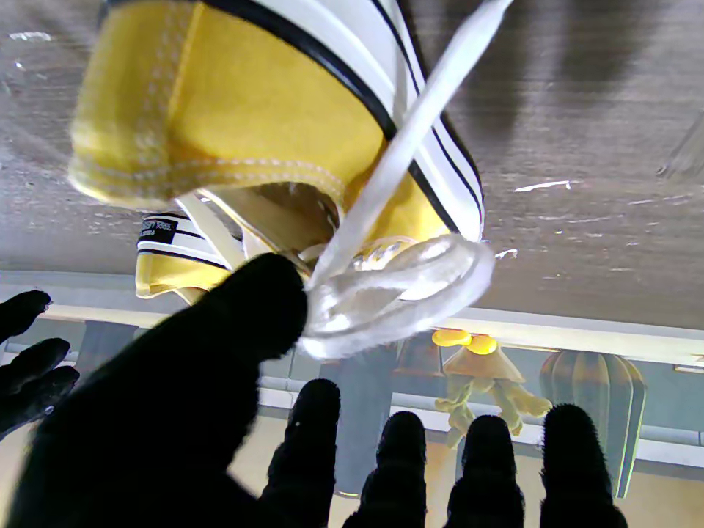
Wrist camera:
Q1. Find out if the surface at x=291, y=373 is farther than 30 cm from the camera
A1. Yep.

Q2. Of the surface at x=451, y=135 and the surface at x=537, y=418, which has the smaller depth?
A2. The surface at x=451, y=135.

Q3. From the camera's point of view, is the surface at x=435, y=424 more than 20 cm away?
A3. Yep.

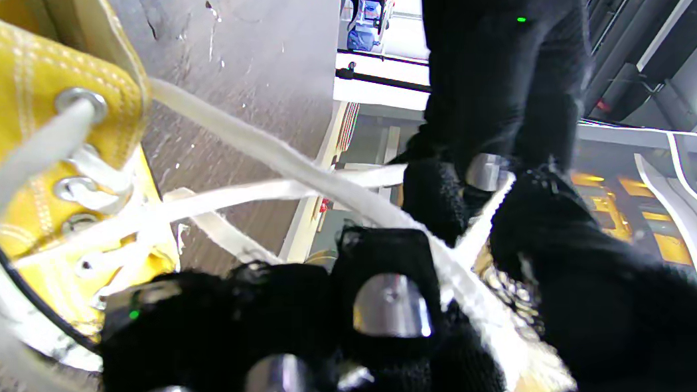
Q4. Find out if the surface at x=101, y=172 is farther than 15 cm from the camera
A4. Nope.

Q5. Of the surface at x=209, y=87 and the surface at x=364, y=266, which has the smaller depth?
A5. The surface at x=364, y=266.

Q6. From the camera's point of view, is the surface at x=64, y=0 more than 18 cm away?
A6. Nope.

